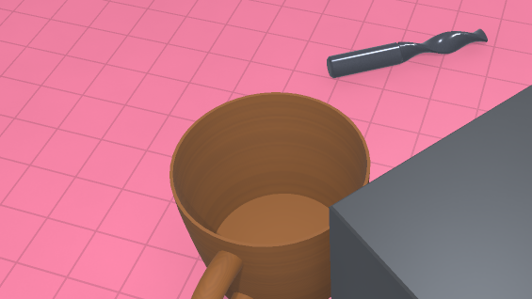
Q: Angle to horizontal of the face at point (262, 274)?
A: Approx. 85°
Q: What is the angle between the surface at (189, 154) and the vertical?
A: Approx. 3°
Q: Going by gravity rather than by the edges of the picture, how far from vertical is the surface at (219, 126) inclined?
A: Approx. 4°
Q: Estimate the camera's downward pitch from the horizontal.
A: Approx. 49°
